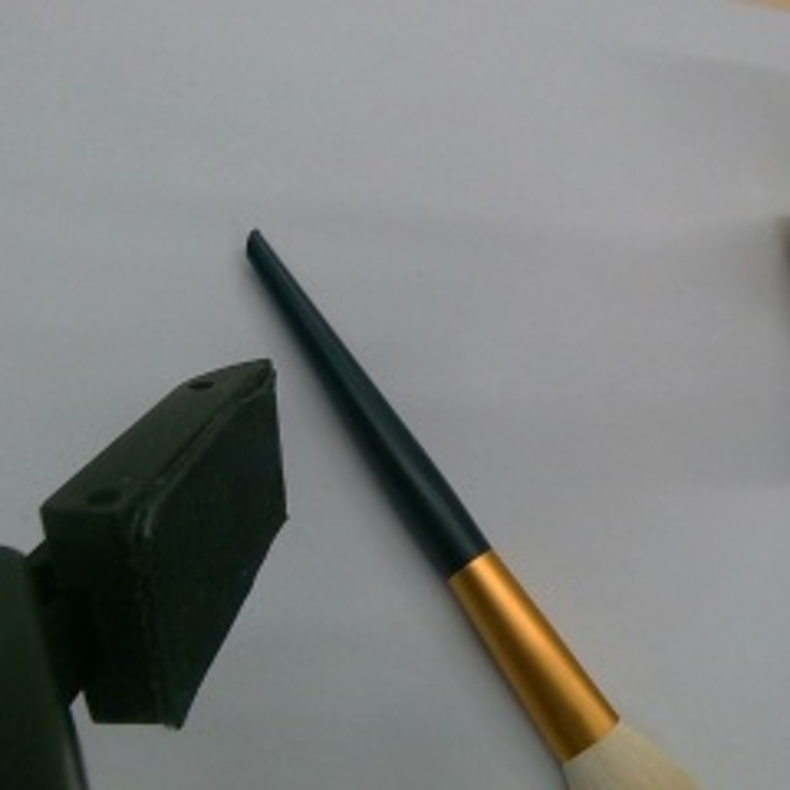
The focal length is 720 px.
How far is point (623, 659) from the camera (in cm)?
17.4
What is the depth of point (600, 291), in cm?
22.5
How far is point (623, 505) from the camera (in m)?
0.19
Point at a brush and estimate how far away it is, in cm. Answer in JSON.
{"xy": [610, 758], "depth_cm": 14.8}
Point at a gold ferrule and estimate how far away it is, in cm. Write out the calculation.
Location: (564, 702)
Opposite edges: (470, 562), (591, 743)
Size in the image = √((591 − 470)² + (743 − 562)²) = 218 px
Actual size ≈ 4.6 cm
Distance = focal length × actual size ÷ size in the image = 720 × 4.6 ÷ 218 = 15.2 cm
